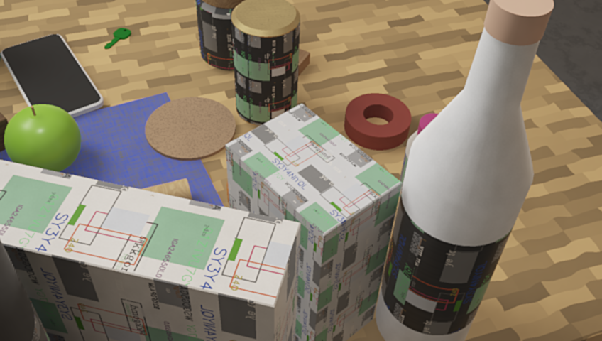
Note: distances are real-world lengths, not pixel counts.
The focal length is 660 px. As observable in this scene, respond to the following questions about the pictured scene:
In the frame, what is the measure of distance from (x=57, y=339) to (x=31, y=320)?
106 millimetres

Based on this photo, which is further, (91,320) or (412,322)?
(412,322)

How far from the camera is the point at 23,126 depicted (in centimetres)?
59.4

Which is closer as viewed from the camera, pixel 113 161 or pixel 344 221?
pixel 344 221

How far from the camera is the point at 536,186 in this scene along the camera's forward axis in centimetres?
64.9

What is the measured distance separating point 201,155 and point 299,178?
0.850 feet

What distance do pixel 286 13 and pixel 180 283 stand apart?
0.346 meters

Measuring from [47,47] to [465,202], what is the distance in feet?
1.858

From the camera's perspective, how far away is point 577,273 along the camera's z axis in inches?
22.81

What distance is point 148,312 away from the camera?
387mm

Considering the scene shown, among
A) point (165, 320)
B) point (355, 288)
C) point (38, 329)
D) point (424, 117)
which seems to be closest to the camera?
point (38, 329)

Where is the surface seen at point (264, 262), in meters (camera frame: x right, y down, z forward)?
(-0.020, 0.051, 0.368)

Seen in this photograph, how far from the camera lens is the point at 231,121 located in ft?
2.265

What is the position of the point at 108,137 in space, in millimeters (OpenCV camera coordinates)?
(-197, -34, 674)

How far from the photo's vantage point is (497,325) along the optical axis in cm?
54.1

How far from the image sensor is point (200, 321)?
0.380 m

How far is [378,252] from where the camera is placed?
460 millimetres
